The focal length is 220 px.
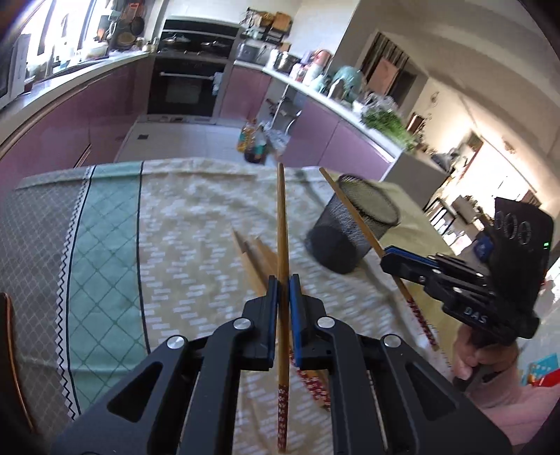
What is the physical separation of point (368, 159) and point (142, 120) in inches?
85.28

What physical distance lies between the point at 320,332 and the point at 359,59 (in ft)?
6.96

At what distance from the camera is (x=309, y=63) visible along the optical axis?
4.881 ft

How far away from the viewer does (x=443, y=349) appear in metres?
0.22

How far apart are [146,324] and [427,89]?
5274mm

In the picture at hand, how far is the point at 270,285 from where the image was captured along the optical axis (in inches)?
4.21

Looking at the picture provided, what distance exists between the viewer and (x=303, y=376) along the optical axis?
15.8cm

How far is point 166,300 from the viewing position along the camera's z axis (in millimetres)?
164

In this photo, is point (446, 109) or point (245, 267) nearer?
point (245, 267)

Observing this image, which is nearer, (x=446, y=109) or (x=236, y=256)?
(x=236, y=256)

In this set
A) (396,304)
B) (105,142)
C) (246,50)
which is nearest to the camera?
(396,304)

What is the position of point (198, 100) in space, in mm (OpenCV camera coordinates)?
(-864, -1305, 1841)

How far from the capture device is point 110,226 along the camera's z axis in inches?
7.26

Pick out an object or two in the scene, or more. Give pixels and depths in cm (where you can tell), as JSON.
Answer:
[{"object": "patterned tablecloth", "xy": [196, 223], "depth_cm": 23.8}, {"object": "green band", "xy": [101, 252]}, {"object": "wooden chopstick", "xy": [281, 223]}]

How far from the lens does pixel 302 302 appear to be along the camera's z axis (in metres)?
0.09

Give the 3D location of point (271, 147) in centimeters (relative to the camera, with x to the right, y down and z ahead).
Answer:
(-8.8, -65.9, 172.0)

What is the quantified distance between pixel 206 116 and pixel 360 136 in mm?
1807

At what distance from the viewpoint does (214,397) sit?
43 mm
